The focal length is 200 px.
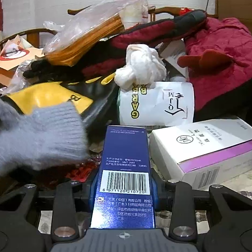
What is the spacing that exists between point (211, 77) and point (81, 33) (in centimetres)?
18.5

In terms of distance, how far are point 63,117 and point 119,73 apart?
0.090 m

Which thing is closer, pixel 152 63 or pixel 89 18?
pixel 152 63

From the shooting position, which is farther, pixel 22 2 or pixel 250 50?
pixel 22 2

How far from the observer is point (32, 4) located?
4.432ft

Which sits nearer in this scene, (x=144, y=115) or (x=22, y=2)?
(x=144, y=115)

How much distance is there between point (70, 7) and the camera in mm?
1342

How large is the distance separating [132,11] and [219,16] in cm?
110.5

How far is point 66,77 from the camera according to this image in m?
0.295

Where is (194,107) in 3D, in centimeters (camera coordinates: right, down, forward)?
(7.8, -2.1, 22.3)

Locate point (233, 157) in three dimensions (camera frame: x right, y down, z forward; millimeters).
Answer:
(99, 29, 167)

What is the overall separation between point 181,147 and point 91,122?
9.1 centimetres

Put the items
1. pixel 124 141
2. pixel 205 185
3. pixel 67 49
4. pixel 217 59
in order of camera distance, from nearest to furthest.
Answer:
pixel 124 141 < pixel 205 185 < pixel 217 59 < pixel 67 49

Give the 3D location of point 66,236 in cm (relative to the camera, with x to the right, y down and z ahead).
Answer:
(-1.9, 3.5, 5.6)

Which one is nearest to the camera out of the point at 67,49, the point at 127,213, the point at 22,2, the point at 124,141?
the point at 127,213

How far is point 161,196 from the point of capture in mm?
99

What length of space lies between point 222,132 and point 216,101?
34mm

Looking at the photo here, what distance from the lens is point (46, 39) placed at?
4.698 feet

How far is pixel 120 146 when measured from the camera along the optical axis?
5.53 inches

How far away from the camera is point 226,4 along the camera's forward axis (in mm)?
1126

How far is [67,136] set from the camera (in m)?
0.150

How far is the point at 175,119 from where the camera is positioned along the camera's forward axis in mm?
228

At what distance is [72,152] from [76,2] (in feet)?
5.100
